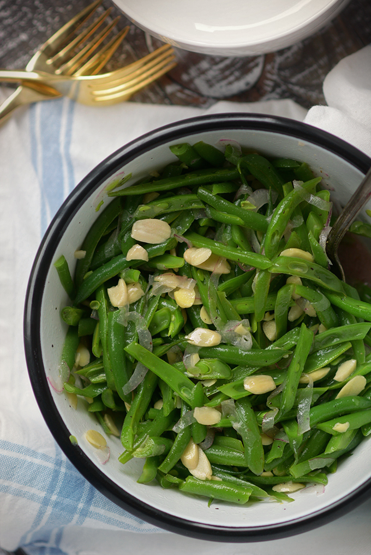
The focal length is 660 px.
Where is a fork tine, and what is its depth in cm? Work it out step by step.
Pixel: (133, 88)
Edges: (97, 102), (175, 65)
Size in the image = √((175 - 97)² + (102 - 65)²) = 86 px
Actual size ≈ 5.3 cm
Distance = focal length × actual size / size in the image = 660 × 5.3 / 86 = 40.7 cm
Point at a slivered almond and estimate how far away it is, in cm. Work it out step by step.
Pixel: (150, 231)
Edges: (131, 230), (171, 231)
Size in the image = √((171 - 131)² + (231 - 230)²) = 40 px
Actual size ≈ 2.0 cm
Distance = focal length × actual size / size in the image = 660 × 2.0 / 40 = 33.0 cm
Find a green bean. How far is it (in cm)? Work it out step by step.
Pixel: (180, 181)
Edges: (108, 195), (238, 171)
Size in the image = √((238 - 108)² + (195 - 171)²) = 132 px
Actual size ≈ 6.7 cm
Distance = focal length × actual size / size in the image = 660 × 6.7 / 132 = 33.5 cm
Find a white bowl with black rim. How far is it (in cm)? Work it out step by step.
Pixel: (54, 330)
Edges: (177, 124), (187, 533)
Size in the image = √((187 - 177)² + (533 - 124)²) = 409 px
Actual size ≈ 19.9 cm
Distance = focal length × actual size / size in the image = 660 × 19.9 / 409 = 32.1 cm
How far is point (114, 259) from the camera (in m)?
0.337
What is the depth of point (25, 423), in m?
0.389
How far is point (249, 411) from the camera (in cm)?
32.7
